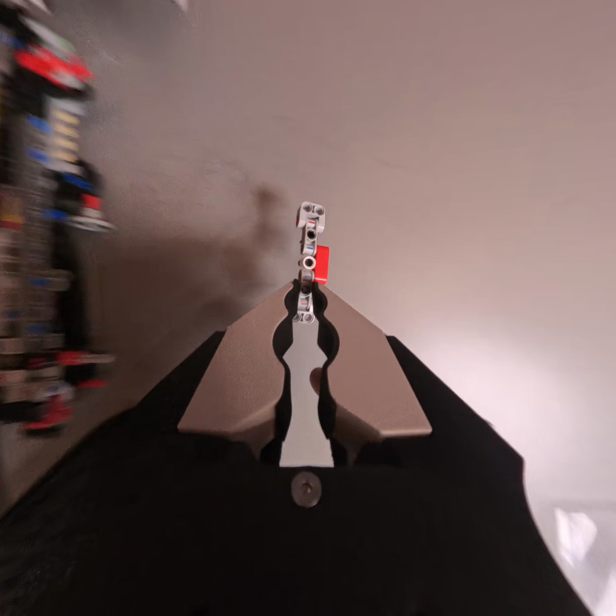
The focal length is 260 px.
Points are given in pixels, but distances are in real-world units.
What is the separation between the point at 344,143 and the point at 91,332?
8.98 inches

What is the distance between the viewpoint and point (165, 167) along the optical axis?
0.184 metres

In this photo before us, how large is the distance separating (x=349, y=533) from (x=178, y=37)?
0.920 ft

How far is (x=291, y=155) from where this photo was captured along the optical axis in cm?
18.5

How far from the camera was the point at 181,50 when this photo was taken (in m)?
0.180

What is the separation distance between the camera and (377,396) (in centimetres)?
7.2

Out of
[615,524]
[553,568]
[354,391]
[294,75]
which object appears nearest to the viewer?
[553,568]

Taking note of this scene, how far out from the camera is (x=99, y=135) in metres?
0.181

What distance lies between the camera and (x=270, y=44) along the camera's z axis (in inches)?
7.11

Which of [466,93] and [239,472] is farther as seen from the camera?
[466,93]

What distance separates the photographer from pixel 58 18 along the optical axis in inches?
6.96

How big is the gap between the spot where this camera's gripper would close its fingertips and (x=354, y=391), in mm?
89

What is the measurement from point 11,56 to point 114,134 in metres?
0.053

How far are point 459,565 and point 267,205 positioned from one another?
0.193 m

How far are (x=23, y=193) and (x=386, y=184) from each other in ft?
0.690

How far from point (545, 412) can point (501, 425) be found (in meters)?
0.037

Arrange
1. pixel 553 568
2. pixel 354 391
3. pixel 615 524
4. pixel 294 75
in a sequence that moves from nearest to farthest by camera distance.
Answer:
1. pixel 553 568
2. pixel 354 391
3. pixel 294 75
4. pixel 615 524

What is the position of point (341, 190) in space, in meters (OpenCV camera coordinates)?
(0.024, -0.085, 0.187)

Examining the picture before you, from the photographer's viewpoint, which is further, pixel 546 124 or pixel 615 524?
pixel 615 524

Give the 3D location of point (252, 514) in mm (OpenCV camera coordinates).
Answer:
(-10, 37, 46)

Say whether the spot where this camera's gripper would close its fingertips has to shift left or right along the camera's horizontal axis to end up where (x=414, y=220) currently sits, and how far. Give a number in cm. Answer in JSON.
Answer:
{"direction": "right", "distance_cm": 7.8}

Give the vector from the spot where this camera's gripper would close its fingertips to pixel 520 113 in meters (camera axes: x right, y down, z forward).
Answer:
(0.153, -0.125, 0.033)

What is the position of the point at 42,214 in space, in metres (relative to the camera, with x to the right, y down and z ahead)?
(-0.139, -0.049, 0.135)

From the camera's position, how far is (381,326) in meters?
0.194

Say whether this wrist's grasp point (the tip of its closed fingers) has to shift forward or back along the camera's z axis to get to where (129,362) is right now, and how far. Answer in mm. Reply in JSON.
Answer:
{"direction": "forward", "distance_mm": 37}

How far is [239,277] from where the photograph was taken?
0.619ft

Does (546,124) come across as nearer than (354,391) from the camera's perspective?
No
